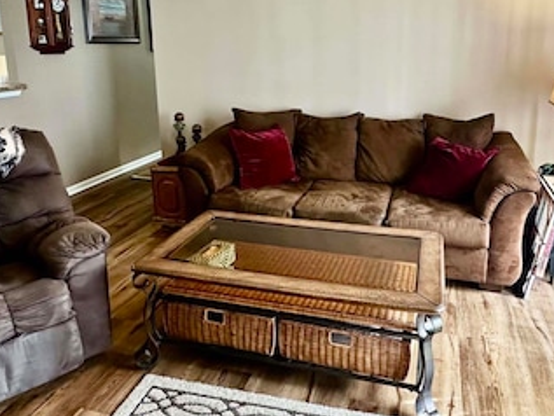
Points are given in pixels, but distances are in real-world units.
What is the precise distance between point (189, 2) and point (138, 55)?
1.88m

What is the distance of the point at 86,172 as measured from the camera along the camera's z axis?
196 inches

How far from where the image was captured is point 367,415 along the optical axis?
1987mm

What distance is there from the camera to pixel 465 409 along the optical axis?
78.2 inches

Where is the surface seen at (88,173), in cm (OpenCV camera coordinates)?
(-195, -40, 500)

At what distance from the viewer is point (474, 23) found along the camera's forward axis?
312 centimetres

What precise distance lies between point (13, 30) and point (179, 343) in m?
3.12

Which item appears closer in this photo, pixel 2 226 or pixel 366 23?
pixel 2 226

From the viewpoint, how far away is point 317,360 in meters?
2.05

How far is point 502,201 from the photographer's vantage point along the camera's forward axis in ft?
8.43

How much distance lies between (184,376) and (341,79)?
2.42m

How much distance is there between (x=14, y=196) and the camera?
247 cm

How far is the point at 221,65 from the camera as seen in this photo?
393 centimetres

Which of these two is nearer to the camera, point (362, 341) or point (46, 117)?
point (362, 341)

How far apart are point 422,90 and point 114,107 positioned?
3452 mm

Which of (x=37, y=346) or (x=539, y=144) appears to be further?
(x=539, y=144)

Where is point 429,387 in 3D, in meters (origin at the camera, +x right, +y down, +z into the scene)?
(0.60, 0.68, 1.90)

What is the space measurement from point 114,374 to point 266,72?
251 cm

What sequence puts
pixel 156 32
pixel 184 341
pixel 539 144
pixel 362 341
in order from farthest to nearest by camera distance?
pixel 156 32, pixel 539 144, pixel 184 341, pixel 362 341

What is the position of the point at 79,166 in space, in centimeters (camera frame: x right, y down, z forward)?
(-199, -46, 487)

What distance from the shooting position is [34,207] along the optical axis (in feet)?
8.15

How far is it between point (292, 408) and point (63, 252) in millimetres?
1163

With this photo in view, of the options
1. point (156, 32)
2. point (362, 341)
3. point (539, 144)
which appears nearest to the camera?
point (362, 341)
